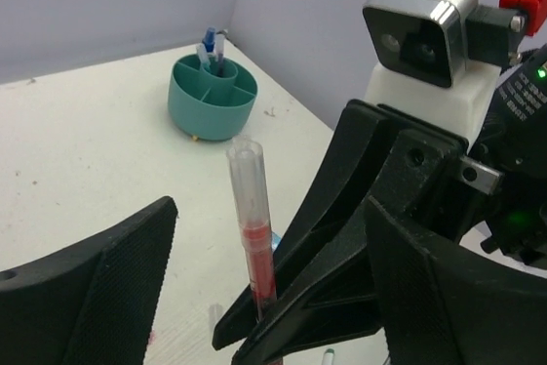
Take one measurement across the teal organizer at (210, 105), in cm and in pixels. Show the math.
Physical span: about 13.1 cm
Edge pixels: (206, 140), (216, 63)
Span in pixels = sqrt((216 - 206)^2 + (140 - 63)^2) = 78 px
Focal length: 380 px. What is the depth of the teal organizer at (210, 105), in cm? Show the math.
Depth = focal length * physical span / span in pixels = 380 * 13.1 / 78 = 63.8 cm
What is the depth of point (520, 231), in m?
0.25
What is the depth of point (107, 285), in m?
0.10
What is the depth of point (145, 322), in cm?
12.2
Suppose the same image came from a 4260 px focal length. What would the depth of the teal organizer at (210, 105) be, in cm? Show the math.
Depth = focal length * physical span / span in pixels = 4260 * 13.1 / 78 = 715.5 cm
